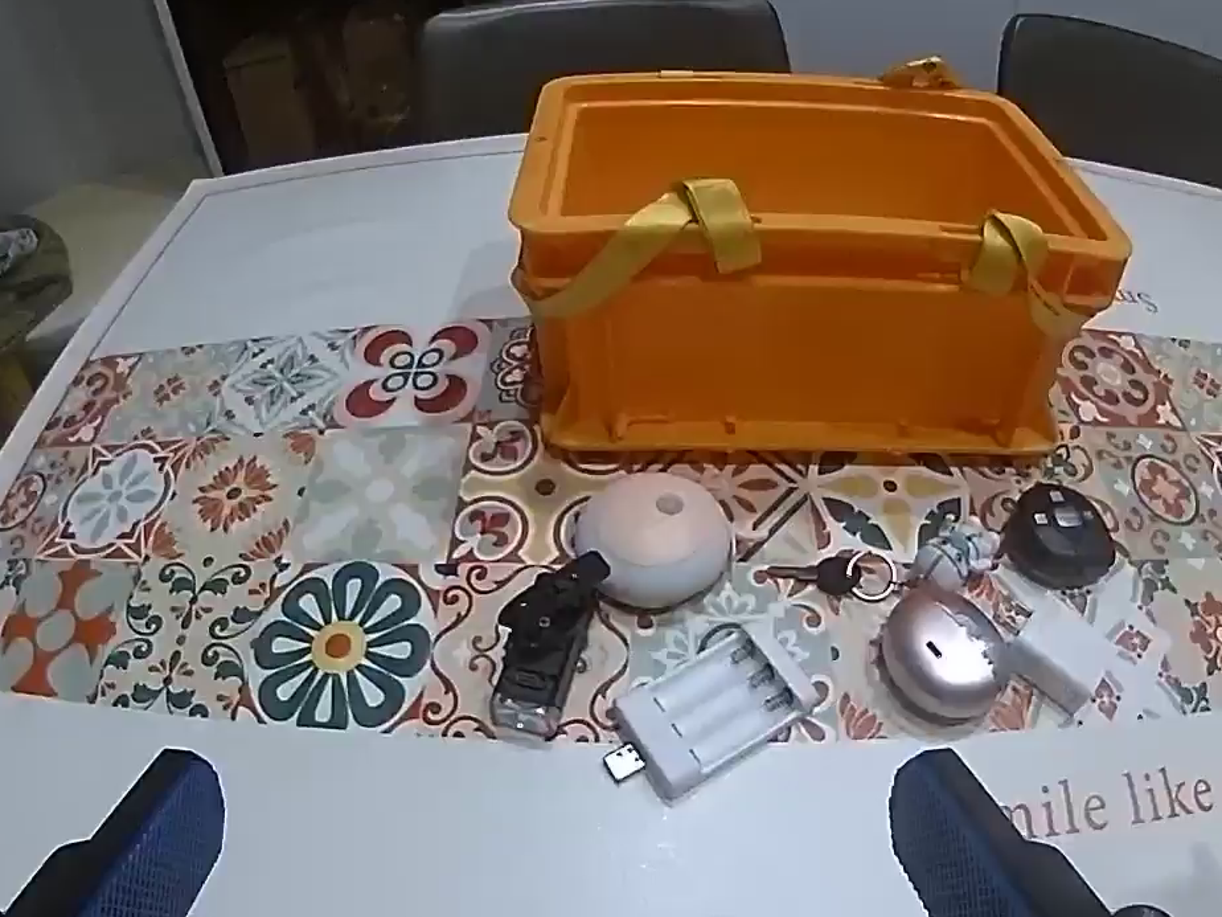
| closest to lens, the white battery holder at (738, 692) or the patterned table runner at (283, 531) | The white battery holder. |
